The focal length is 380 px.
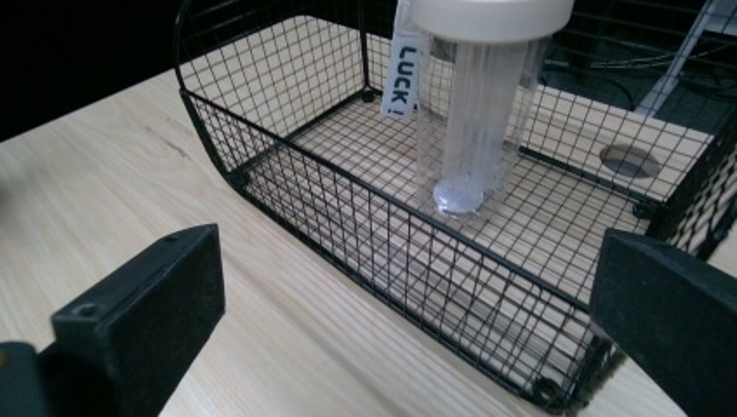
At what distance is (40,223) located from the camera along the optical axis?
0.337 metres

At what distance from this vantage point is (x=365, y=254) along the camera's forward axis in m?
0.289

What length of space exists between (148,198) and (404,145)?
24.9cm

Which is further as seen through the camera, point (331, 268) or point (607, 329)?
point (331, 268)

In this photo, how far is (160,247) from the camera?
7.6 centimetres

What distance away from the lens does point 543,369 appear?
0.224m

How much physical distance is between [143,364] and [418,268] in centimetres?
23.0

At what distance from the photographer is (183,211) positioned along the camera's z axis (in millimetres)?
337

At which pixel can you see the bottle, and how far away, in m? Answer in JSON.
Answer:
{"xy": [482, 113], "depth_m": 0.218}

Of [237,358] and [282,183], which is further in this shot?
[282,183]

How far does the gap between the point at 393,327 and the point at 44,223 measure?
0.326m

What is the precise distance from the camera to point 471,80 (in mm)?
204

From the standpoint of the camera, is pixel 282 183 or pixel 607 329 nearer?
pixel 607 329

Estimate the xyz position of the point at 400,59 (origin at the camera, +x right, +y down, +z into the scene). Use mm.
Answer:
(24, -110, 279)

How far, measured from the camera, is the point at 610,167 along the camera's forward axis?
33.8cm

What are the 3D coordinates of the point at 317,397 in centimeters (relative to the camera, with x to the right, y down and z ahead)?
(-3.0, 11.2, 22.3)

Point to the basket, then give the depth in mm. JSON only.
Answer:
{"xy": [287, 185], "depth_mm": 347}

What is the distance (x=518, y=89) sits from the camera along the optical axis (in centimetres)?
20.8

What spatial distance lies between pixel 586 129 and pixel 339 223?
26.9cm
